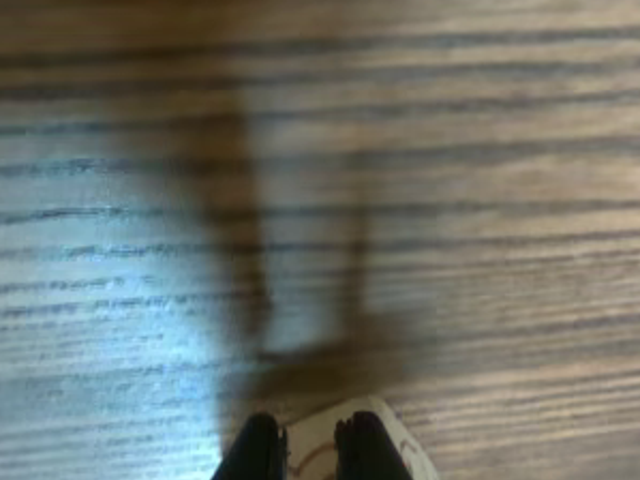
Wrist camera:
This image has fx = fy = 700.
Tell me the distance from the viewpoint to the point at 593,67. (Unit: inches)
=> 3.1in
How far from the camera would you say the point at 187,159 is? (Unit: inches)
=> 3.0in
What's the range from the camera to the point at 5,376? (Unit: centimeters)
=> 9.6cm
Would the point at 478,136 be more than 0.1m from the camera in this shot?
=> No
